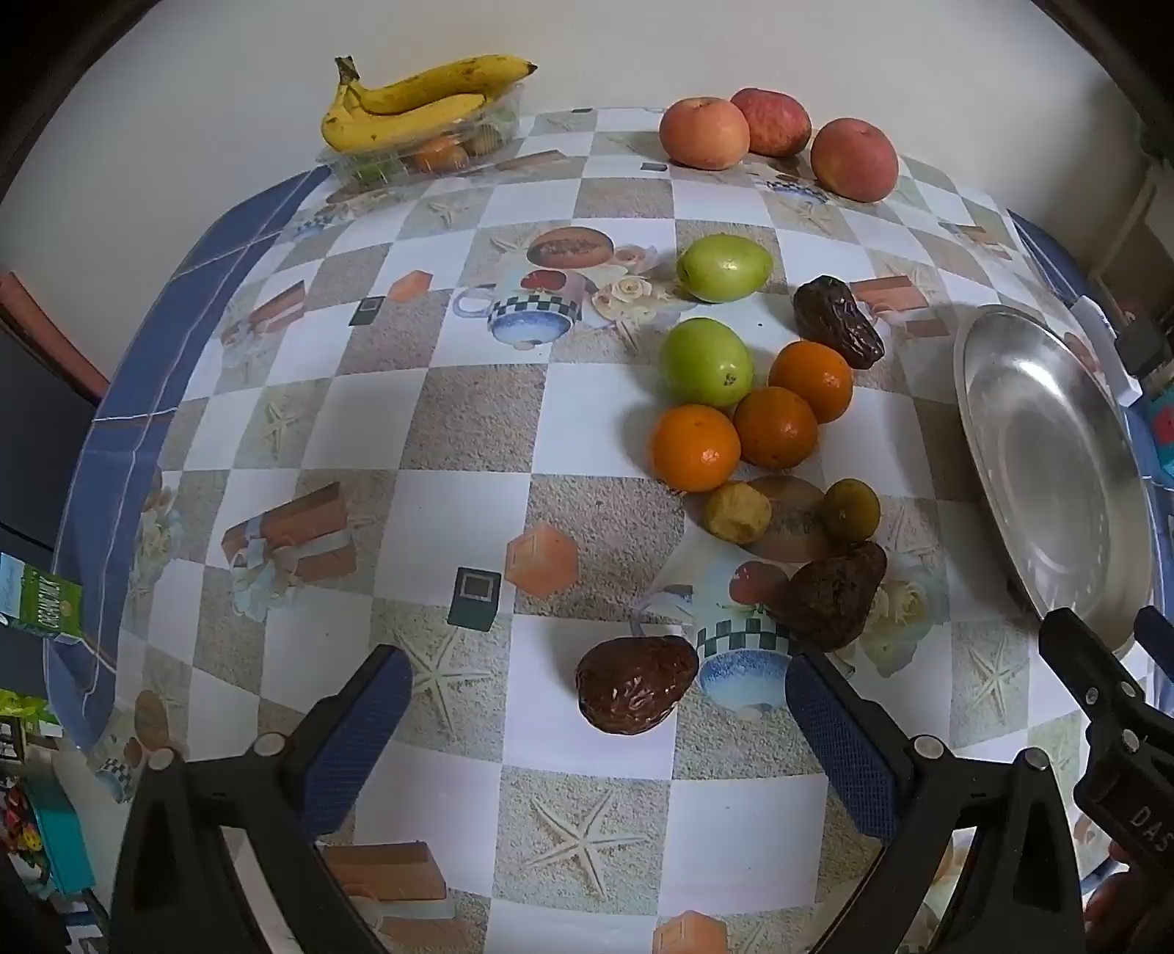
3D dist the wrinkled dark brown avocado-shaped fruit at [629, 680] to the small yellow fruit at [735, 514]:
72 mm
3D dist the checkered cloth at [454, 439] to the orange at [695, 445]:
111 mm
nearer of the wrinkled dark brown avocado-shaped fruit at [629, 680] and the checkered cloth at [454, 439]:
the wrinkled dark brown avocado-shaped fruit
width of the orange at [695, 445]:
35 mm
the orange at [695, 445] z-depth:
162 mm
